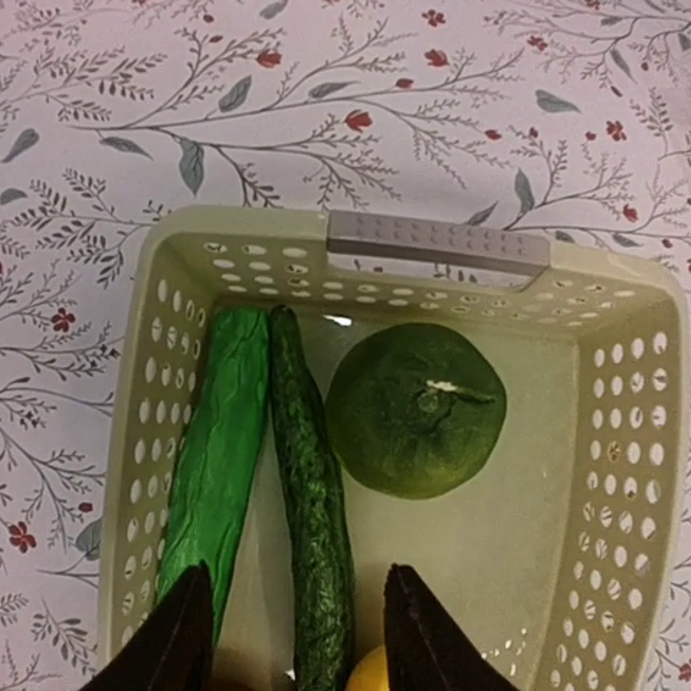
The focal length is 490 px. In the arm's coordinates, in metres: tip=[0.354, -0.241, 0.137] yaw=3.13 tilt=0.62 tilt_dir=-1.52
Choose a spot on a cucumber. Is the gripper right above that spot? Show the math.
Cucumber: pixel (310, 468)
Where the gripper would land: (312, 506)
Gap right in the picture: about -0.001 m
Gap up in the picture: about 0.017 m
Picture right, in the arm's axes = (cos(yaw), sin(yaw)) = (cos(3.13), sin(3.13)) = (-1.000, 0.012)
Picture up, in the arm's axes = (-sin(yaw), cos(yaw)) = (-0.012, -1.000)
Move = gap right * picture right + gap up * picture up = -0.001 * (-1.000, 0.012) + 0.017 * (-0.012, -1.000) = (0.001, -0.017) m
Goal = tip + move = (0.354, -0.241) + (0.001, -0.017) = (0.355, -0.258) m
Distance to move = sqrt(0.001^2 + (-0.017)^2) = 0.017 m
Lined up (within 0.02 m)? 0.017 < 0.02, so yes
